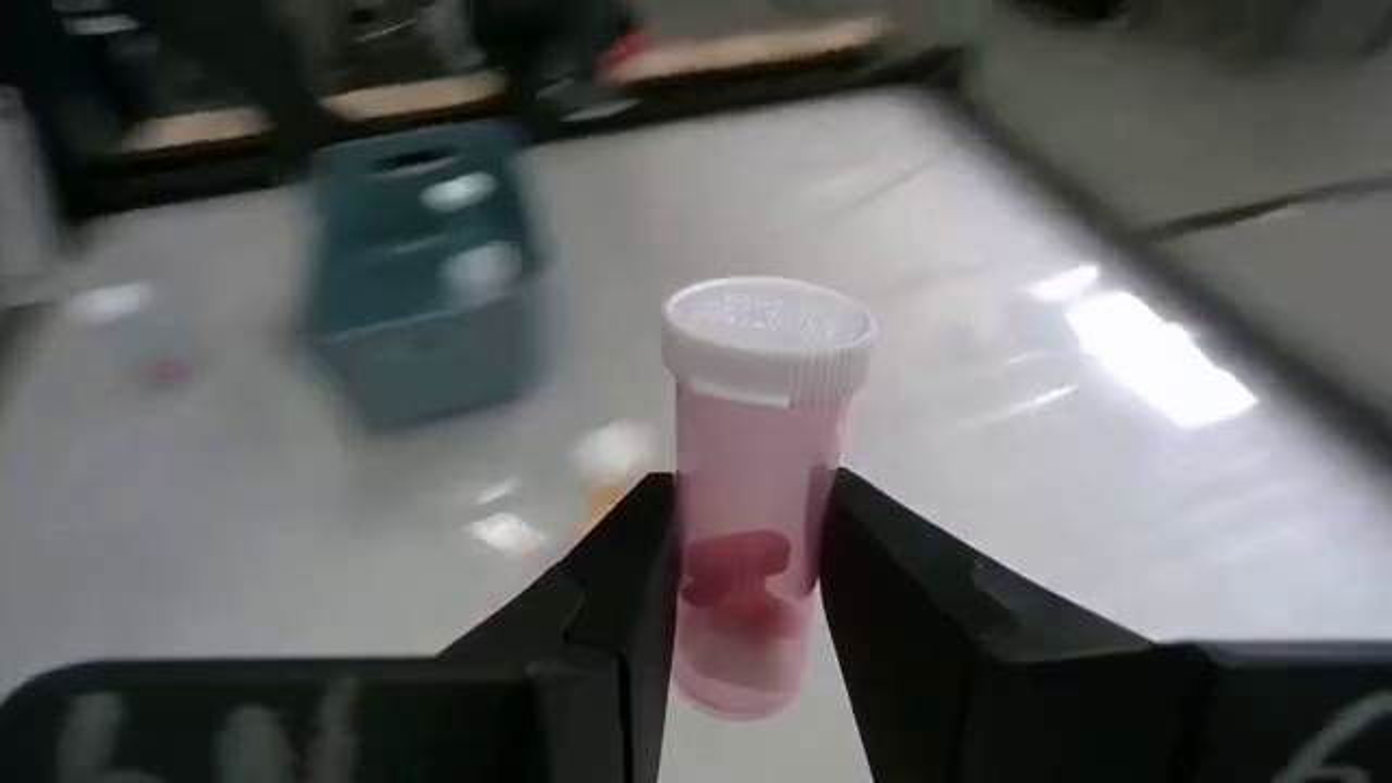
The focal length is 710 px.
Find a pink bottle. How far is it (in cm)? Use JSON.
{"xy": [757, 490], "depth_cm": 8.1}
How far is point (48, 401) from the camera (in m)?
0.413
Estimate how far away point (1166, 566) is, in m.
0.316
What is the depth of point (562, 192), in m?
0.567
